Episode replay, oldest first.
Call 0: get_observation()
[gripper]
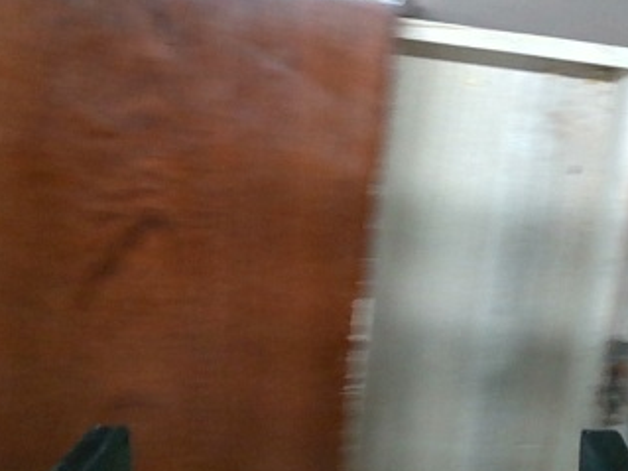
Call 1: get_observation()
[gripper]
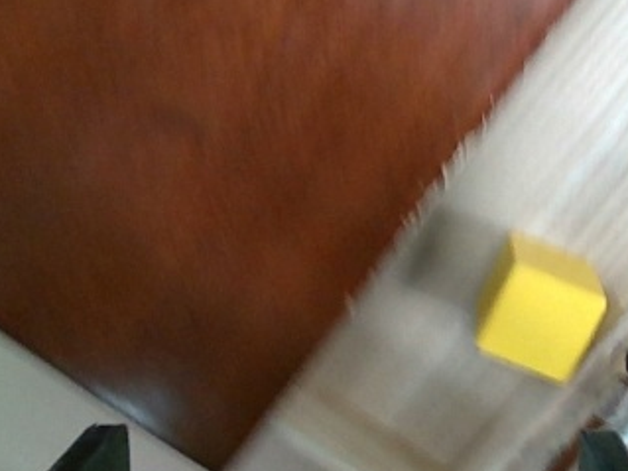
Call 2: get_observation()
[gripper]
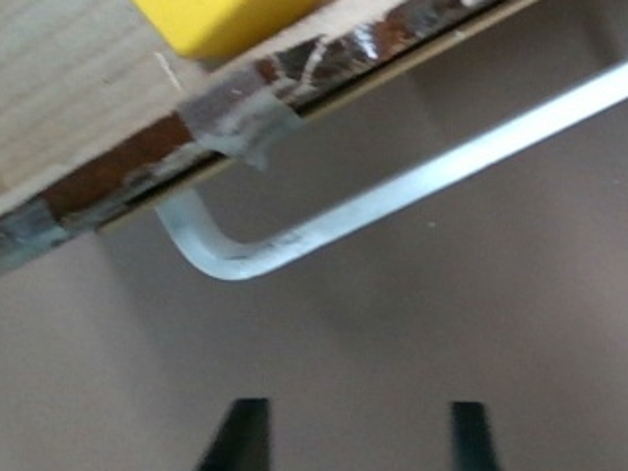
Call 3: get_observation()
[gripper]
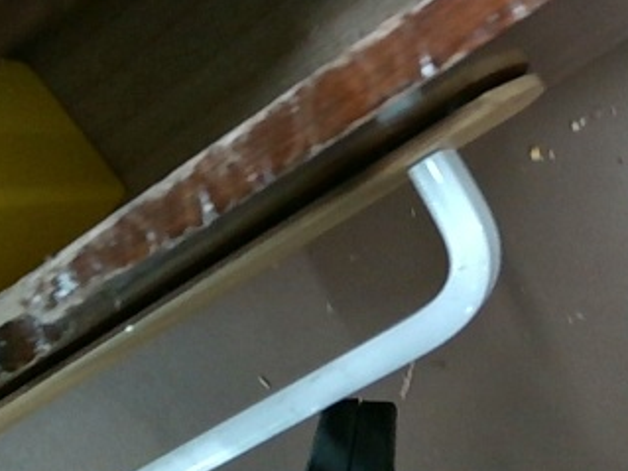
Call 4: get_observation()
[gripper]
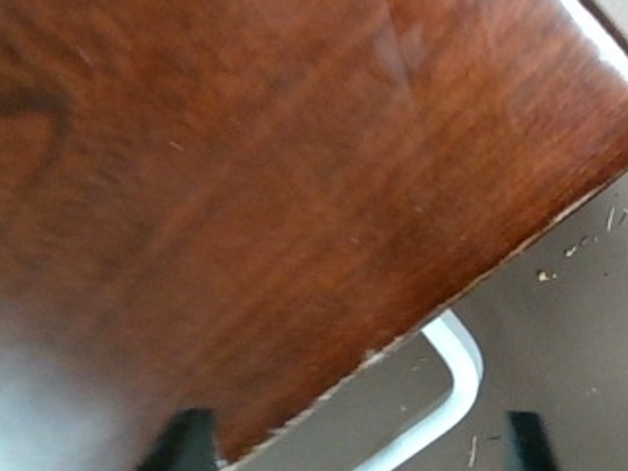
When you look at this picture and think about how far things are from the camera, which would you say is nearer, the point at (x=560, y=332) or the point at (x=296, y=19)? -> the point at (x=296, y=19)
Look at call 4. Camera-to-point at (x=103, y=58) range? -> 19.3cm
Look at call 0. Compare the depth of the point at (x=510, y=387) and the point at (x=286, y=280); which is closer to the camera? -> the point at (x=286, y=280)
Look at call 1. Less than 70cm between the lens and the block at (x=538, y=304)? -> yes
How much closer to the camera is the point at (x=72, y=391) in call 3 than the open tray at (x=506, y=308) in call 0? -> 5.7cm
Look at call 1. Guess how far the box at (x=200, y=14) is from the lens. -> 30.7cm
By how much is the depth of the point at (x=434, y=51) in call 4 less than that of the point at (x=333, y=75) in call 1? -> 14.1cm
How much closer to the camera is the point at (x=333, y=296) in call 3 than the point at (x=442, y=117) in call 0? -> 9.6cm
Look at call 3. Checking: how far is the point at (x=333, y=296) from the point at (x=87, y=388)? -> 13.3cm
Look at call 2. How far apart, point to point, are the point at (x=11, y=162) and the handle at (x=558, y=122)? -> 18.2cm
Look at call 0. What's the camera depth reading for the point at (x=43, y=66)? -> 35.0cm
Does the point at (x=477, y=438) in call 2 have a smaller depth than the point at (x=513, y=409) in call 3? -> yes
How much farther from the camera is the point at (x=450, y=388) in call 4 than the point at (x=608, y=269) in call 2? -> 7.4cm
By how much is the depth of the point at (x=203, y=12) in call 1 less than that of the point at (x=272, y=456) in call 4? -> 14.3cm
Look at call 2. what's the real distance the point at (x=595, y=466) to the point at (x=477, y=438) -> 23.6cm
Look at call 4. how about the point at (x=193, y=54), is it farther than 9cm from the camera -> yes
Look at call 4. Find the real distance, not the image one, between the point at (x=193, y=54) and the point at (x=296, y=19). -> 2.8cm
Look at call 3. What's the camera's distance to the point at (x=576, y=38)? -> 13.2cm
